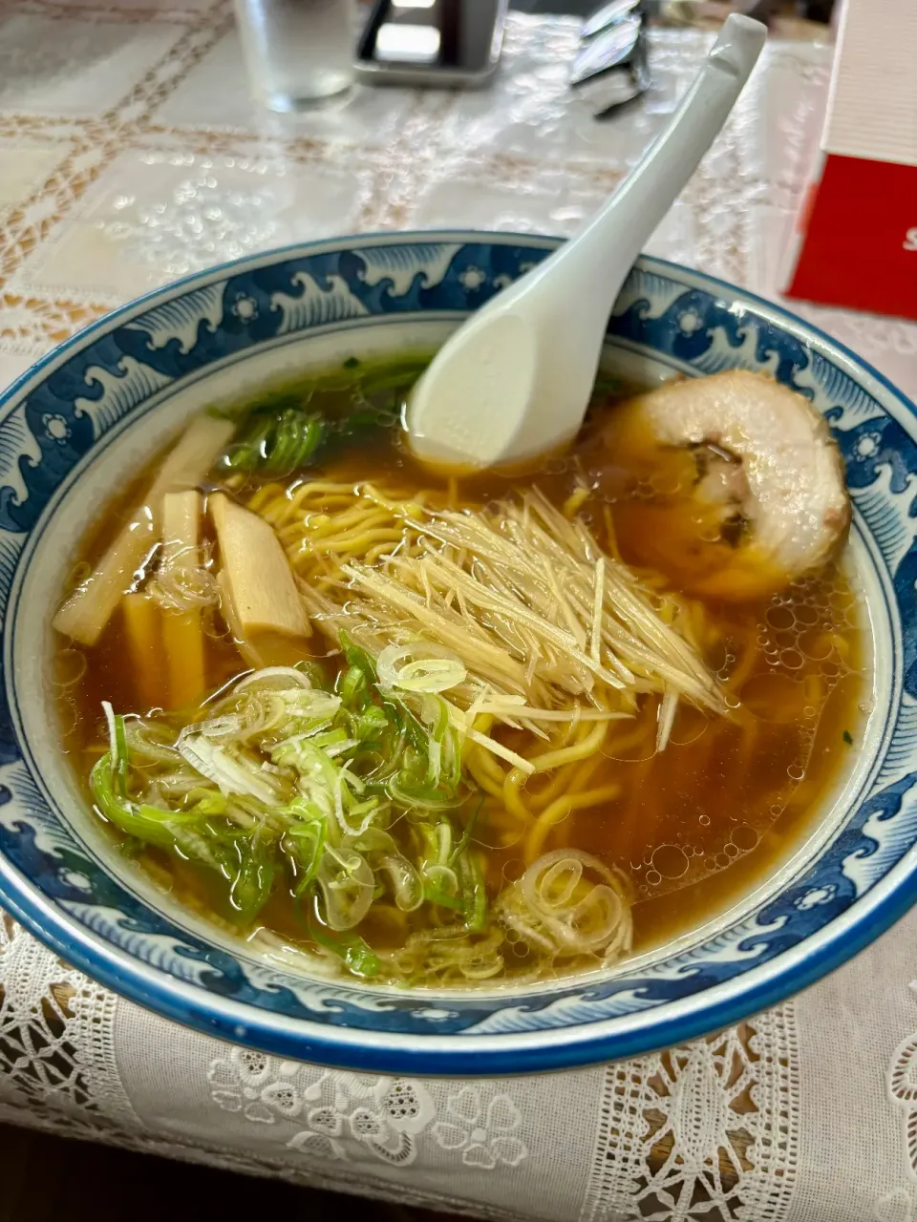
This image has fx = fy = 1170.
Where along the depth axis is the bamboo shoot strip seen at [139, 533], counting from the camera?
A: 541 mm
B: 269 mm
-> B
distance camera the white ceramic soup spoon seen at [567, 300]
A: 76 mm
B: 279 mm
C: 39 mm
D: 146 mm
-> B
How far apart, point to point, are the white ceramic soup spoon seen at [567, 300] and the bamboo shoot strip seen at [139, 533]?
A: 307 mm
B: 115 mm
C: 188 mm
D: 70 mm
-> B
